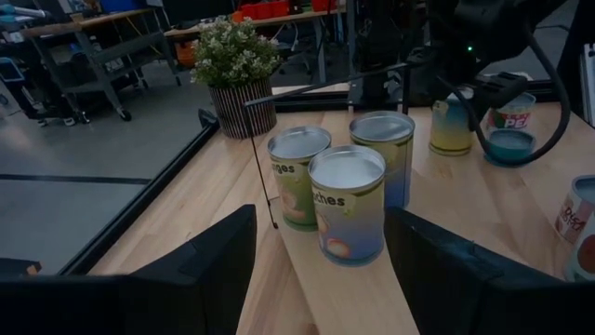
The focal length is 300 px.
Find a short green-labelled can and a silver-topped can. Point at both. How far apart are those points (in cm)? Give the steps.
Short green-labelled can: at (302, 140), depth ≈ 31.7 cm
Silver-topped can: at (348, 167), depth ≈ 27.1 cm
Gap in the image plane ≈ 5.0 cm
Depth gap = 31.7 − 27.1 = 4.6 cm
Straight-line distance = √(gap in the image plane² + depth gap²) = √(5.0² + 4.6²) = 6.8 cm
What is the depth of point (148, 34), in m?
3.628
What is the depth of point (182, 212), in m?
0.474
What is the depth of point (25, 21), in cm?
306.5
